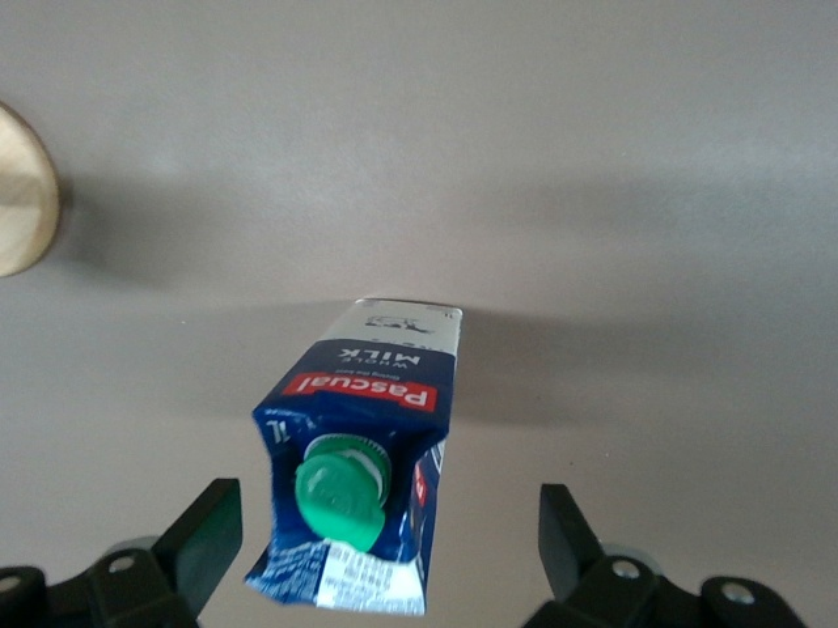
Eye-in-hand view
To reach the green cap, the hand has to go left.
